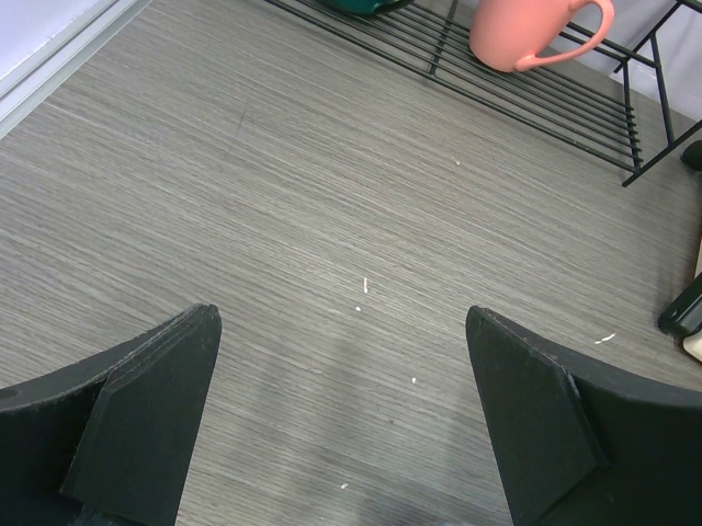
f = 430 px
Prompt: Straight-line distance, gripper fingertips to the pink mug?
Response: The fingertips are 33.0 cm from the pink mug.

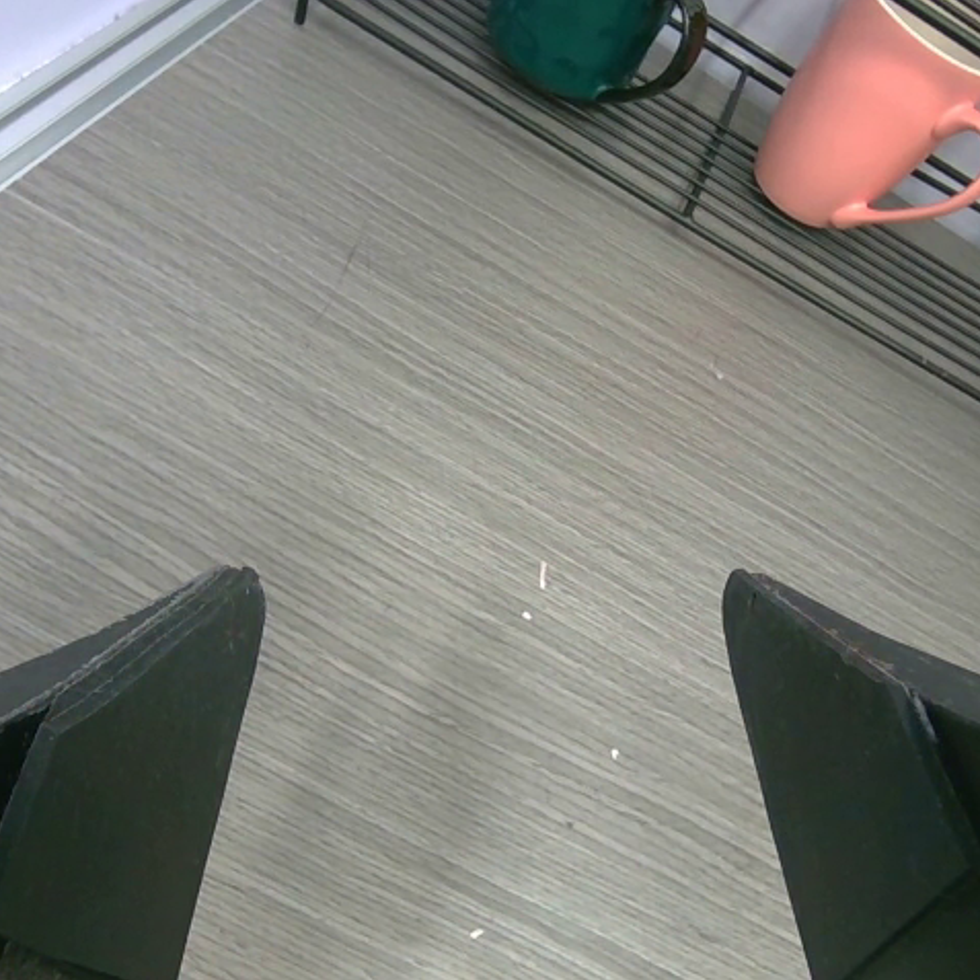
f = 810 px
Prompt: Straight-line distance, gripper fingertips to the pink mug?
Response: The fingertips are 32.7 cm from the pink mug.

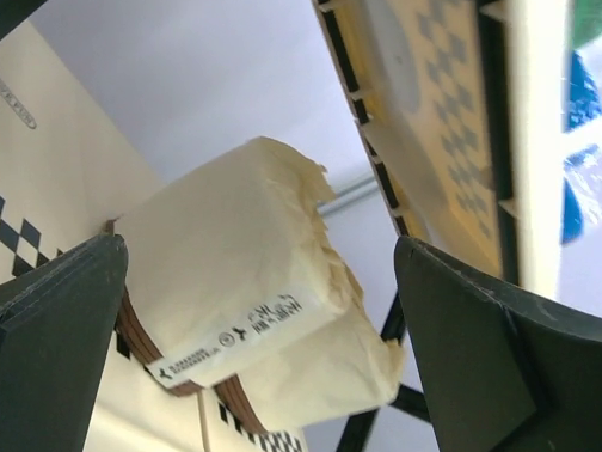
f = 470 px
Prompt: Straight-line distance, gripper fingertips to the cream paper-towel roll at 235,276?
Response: The fingertips are 9.5 cm from the cream paper-towel roll at 235,276.

